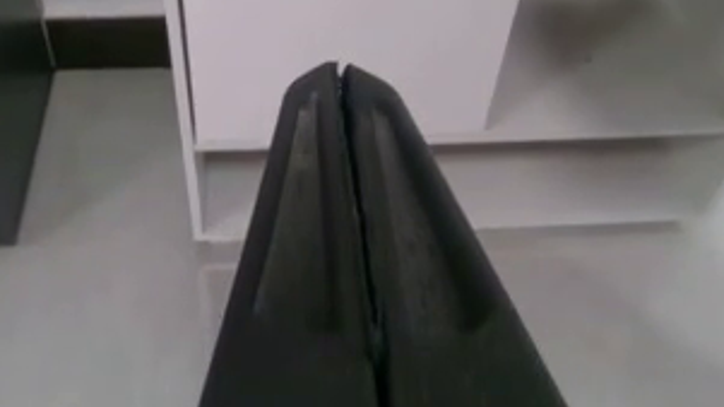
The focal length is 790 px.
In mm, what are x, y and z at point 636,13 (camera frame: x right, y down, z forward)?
(260, -182, 765)

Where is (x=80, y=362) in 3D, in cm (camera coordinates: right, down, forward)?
(-23.5, 13.2, 64.3)

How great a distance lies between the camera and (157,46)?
2.792 ft

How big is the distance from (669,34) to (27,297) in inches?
24.89

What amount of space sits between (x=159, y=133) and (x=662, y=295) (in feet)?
1.670

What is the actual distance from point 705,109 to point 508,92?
16.6 cm

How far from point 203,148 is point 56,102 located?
0.968 feet

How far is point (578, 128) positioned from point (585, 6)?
0.524ft

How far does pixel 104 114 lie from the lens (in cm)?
81.9

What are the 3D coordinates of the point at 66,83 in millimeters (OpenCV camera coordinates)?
(-334, -134, 843)

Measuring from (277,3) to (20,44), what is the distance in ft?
1.113

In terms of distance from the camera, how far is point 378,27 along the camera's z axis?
56.4 centimetres

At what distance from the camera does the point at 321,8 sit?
1.785 ft

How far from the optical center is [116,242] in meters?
0.720

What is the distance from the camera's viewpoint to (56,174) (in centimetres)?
76.3

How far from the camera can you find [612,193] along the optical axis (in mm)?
760

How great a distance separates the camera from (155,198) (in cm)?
75.5

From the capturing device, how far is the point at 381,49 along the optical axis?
58.0 centimetres
